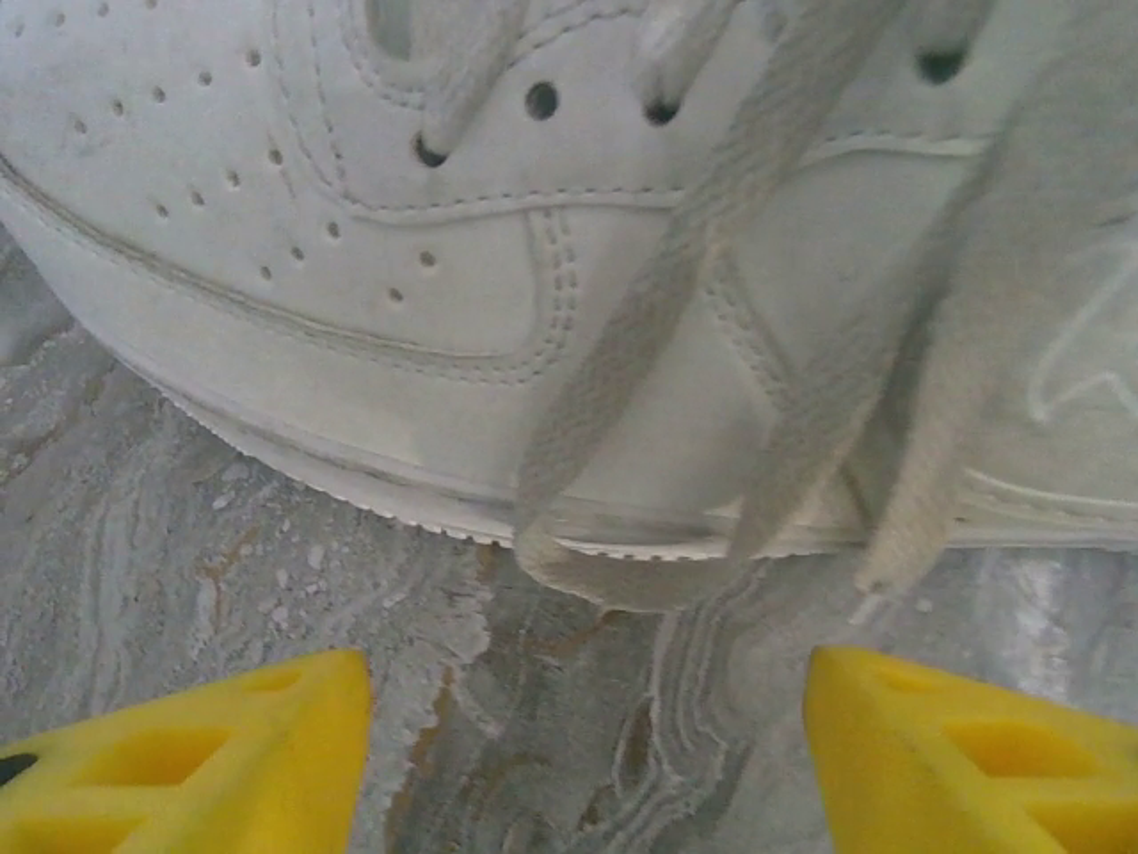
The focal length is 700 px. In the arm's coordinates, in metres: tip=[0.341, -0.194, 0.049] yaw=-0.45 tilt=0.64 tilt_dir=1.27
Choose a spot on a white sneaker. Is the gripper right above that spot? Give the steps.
White sneaker: at (413, 241)
Going straight down, the gripper lands at: (608, 656)
Offset right in the image ~ -0.017 m
Offset up in the image ~ 0.054 m
Image right, in the arm's axes = (cos(yaw), sin(yaw)) = (cos(-0.45), sin(-0.45)) = (0.900, -0.435)
Image up, in the arm's axes = (-sin(yaw), cos(yaw)) = (0.435, 0.900)
Move = offset right * image right + offset up * image up = -0.017 * (0.900, -0.435) + 0.054 * (0.435, 0.900) = (0.008, 0.056) m
Goal = tip + move = (0.341, -0.194) + (0.008, 0.056) = (0.349, -0.138) m
Length of the move = sqrt(0.008**2 + 0.056**2) = 0.057 m
Lined up (within 0.02 m)? 0.057 >= 0.02, so no
